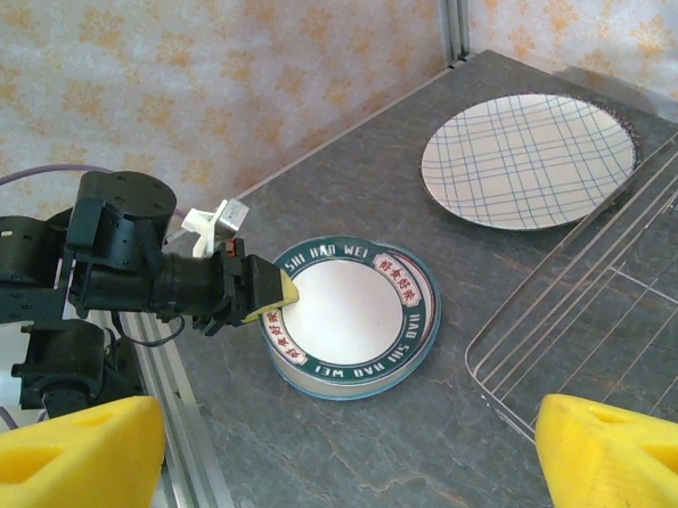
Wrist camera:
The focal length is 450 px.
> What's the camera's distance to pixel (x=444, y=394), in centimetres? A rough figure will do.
44 centimetres
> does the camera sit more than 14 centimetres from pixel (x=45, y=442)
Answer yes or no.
no
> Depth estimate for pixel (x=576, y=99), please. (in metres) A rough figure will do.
0.60 metres
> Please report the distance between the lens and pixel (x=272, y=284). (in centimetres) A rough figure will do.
45 centimetres
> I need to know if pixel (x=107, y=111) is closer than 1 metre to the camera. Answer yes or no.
yes
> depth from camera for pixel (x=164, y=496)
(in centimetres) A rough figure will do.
46 centimetres
